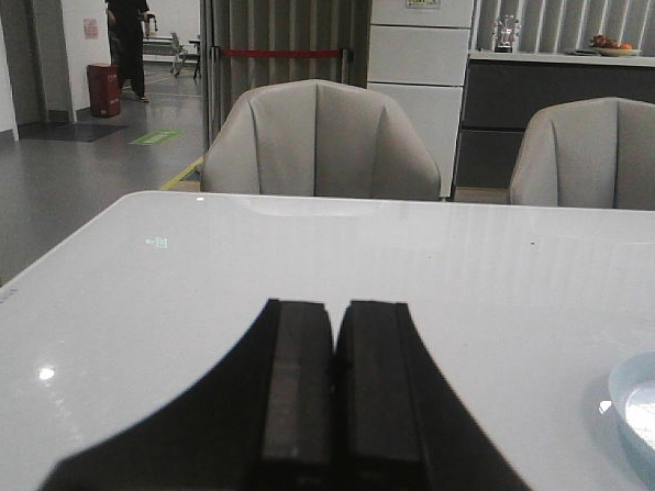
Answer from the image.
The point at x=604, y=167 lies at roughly 1066 millimetres from the camera.
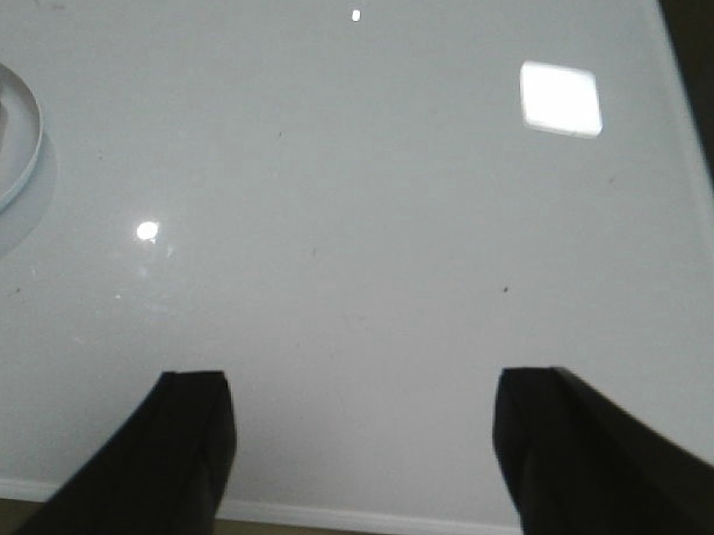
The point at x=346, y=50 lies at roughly 543 millimetres from the camera.
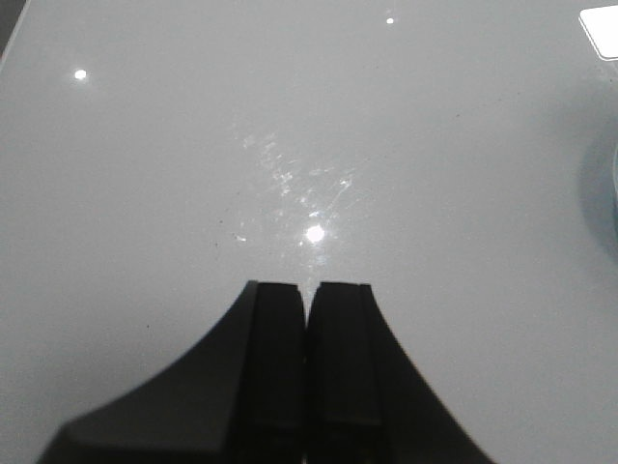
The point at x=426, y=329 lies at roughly 312 millimetres from the camera.
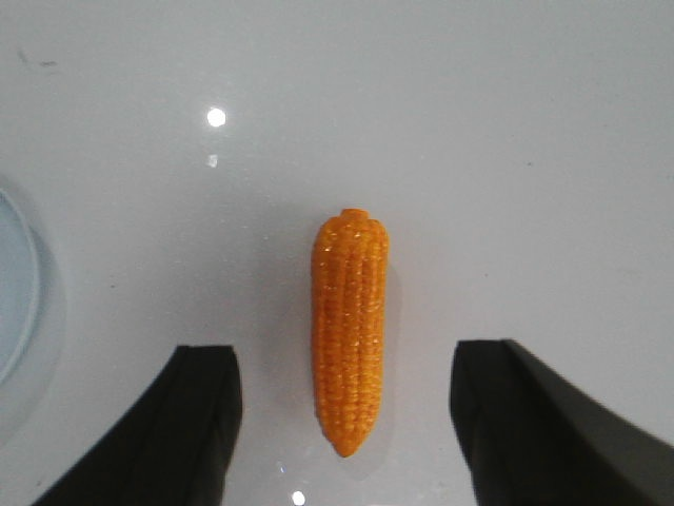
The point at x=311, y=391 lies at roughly 314 millimetres from the camera.
